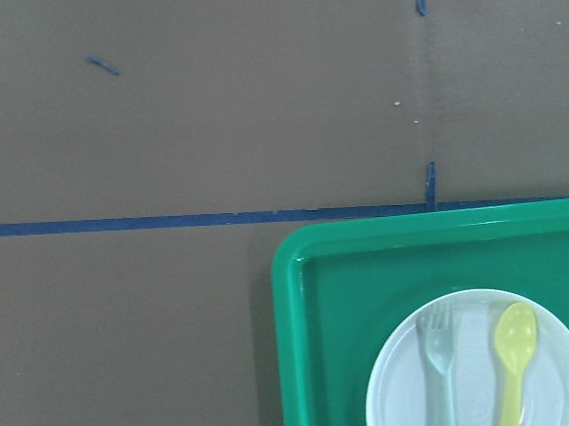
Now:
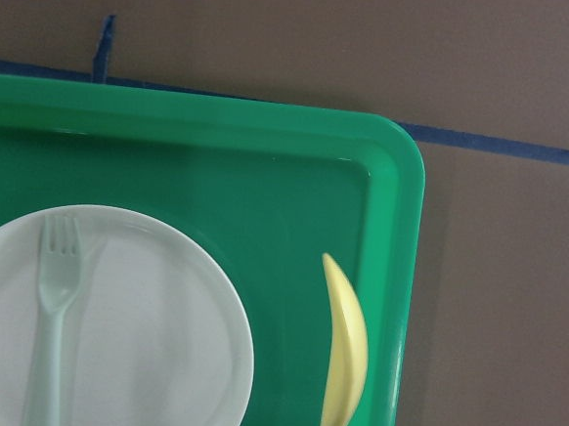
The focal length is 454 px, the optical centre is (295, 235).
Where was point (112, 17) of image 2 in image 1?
[433, 163]
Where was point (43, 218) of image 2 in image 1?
[427, 307]
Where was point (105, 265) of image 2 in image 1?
[464, 332]
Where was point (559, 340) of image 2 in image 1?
out of view
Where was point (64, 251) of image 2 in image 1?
[440, 327]
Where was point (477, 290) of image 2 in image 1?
out of view
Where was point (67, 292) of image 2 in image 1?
[448, 357]
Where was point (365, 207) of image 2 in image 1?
out of view
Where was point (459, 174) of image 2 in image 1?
out of view
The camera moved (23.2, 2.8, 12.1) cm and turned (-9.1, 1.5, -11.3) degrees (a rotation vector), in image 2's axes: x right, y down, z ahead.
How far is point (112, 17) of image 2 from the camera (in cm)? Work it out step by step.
In image 1: (433, 163)
Lens distortion: small
With the camera's turn undone = (433, 163) rotated by (9.1, -1.5, 11.3) degrees = (443, 117)
Disparity in x = 443 − 112 = 331 px
Pixels from centre = 443 − 295 = 148 px
Depth = (focal length × move right − pixels from centre × move ahead) ÷ disparity = (454 × 23.2 − 148 × 12.1) ÷ 331 = (10532.8 − 1790.8) ÷ 331 = 8742 ÷ 331 = 26.4 cm
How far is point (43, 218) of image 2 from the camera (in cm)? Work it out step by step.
In image 1: (427, 307)
Lens distortion: small
With the camera's turn undone = (427, 307) rotated by (9.1, -1.5, 11.3) degrees = (403, 257)
Disparity in x = 403 − 43 = 360 px
Pixels from centre = 403 − 295 = 108 px
Depth = (focal length × move right − pixels from centre × move ahead) ÷ disparity = (454 × 23.2 − 108 × 12.1) ÷ 360 = (10532.8 − 1306.8) ÷ 360 = 9226 ÷ 360 = 25.6 cm
